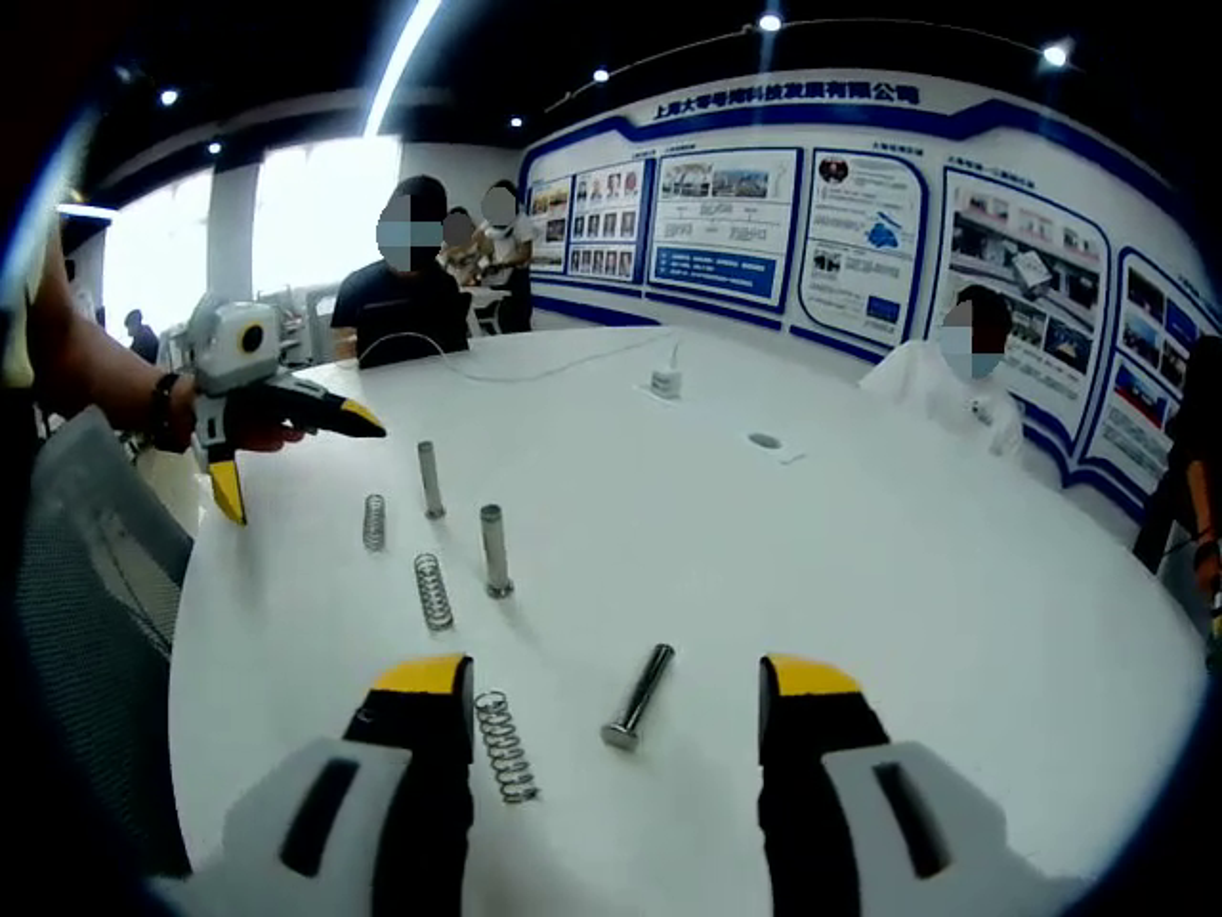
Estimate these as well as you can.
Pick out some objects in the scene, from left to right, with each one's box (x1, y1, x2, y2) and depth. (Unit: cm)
metal coil spring: [363, 493, 386, 552], 26.3 cm
metal coil spring: [414, 552, 453, 630], 21.1 cm
metal pin: [418, 441, 445, 520], 25.4 cm
metal coil spring: [474, 690, 538, 804], 13.2 cm
metal pin: [481, 504, 514, 598], 21.7 cm
metal pin: [601, 644, 674, 751], 14.2 cm
white power adapter: [649, 344, 682, 401], 53.9 cm

